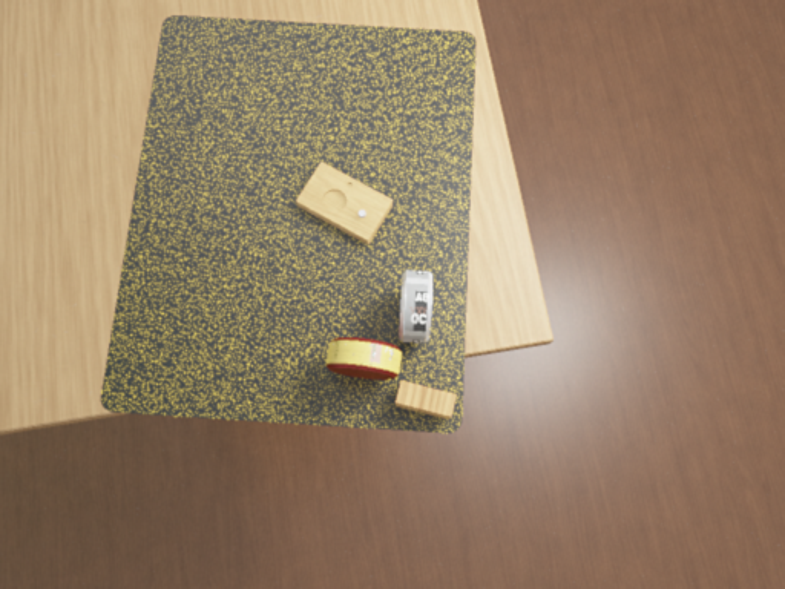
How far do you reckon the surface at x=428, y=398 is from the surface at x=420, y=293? 12.2 cm
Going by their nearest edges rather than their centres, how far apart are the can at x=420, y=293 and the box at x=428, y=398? 4.6 cm
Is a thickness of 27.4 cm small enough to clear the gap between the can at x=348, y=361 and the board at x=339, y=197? no
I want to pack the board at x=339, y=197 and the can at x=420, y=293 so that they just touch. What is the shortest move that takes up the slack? 7.0 cm
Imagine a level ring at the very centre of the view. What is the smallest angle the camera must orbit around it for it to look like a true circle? 14°
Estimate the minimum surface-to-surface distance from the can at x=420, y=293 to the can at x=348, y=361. 1.0 cm
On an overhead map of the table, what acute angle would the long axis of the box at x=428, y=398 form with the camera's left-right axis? 14°
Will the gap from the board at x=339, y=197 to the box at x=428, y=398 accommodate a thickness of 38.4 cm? no
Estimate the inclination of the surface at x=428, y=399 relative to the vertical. 90°
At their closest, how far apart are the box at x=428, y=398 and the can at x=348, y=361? 0.6 cm
